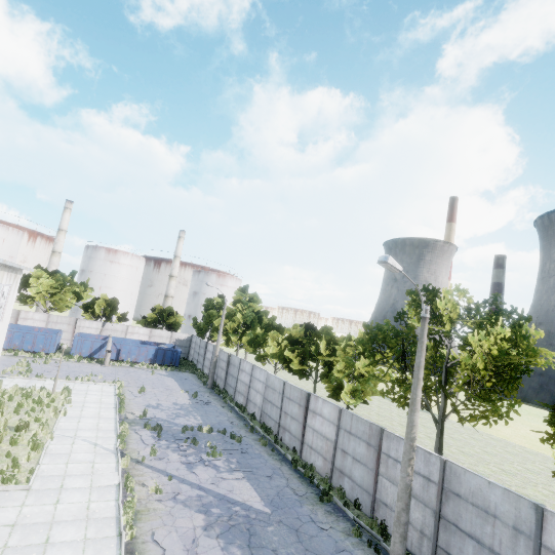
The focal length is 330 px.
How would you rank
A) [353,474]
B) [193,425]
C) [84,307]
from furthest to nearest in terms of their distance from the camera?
[84,307], [193,425], [353,474]

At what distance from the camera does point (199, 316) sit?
3105 inches

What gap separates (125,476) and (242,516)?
5.08 meters

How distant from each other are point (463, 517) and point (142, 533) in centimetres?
1044

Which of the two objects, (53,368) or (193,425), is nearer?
(193,425)

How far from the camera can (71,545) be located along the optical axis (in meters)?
9.27

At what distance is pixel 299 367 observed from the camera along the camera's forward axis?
2699 cm

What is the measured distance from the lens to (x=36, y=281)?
1629 inches

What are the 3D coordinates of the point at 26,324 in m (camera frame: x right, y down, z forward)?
(-30.50, 5.84, 38.55)

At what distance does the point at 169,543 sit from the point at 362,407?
2954 cm

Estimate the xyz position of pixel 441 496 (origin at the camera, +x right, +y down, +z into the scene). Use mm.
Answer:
(5671, 7635, 11458)

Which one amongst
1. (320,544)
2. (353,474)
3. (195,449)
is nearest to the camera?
(320,544)

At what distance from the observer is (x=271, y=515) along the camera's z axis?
12.7m

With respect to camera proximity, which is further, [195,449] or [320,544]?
[195,449]

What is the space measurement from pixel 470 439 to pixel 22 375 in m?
38.6

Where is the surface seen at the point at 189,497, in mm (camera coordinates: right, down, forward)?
(-3568, 8849, 12863)

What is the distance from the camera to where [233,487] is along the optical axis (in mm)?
14216

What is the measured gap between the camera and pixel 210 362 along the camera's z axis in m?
37.1

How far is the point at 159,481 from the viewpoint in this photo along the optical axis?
534 inches

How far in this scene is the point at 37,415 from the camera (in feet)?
58.7

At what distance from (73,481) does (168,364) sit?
89.7 feet

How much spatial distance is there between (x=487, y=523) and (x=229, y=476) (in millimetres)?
10136
